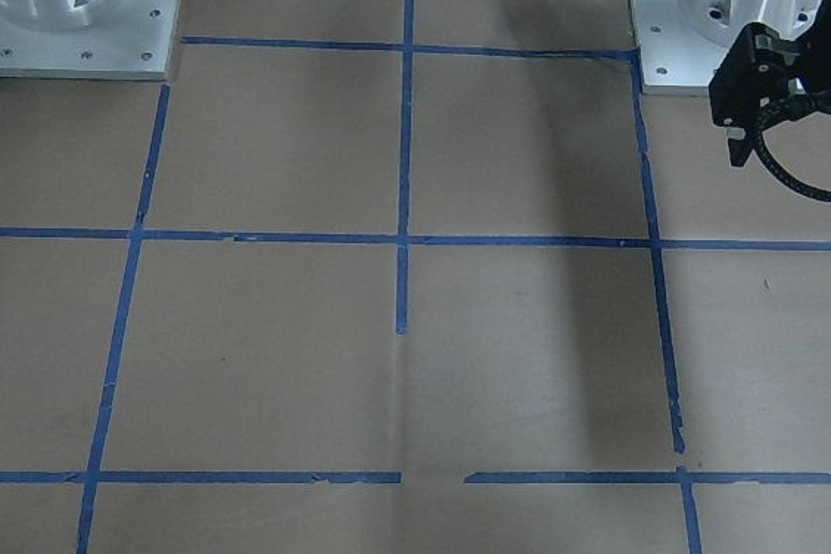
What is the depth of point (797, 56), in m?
0.550
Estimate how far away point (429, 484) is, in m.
0.850
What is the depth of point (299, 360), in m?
0.903
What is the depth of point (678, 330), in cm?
93.6
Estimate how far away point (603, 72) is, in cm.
108.8
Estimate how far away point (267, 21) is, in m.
1.102
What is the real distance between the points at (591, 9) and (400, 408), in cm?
52.8
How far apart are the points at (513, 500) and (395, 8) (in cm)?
57.1
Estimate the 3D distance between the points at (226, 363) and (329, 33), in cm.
40.4
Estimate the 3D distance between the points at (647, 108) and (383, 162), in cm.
28.2
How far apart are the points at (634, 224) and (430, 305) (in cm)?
21.6
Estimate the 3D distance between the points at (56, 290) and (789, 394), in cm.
66.2
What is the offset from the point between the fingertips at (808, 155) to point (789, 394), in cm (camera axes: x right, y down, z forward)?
6.8, 16.7, 26.5
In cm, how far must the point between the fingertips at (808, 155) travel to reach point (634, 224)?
35.3
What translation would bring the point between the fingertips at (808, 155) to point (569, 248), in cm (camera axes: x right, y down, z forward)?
-12.0, 3.3, 34.0
